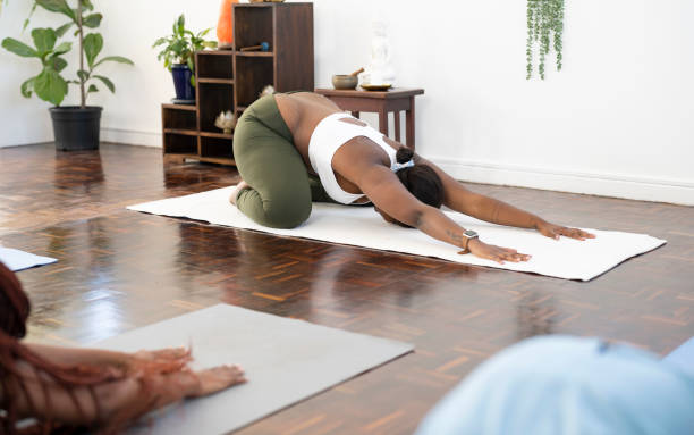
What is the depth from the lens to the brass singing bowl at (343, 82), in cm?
564.8
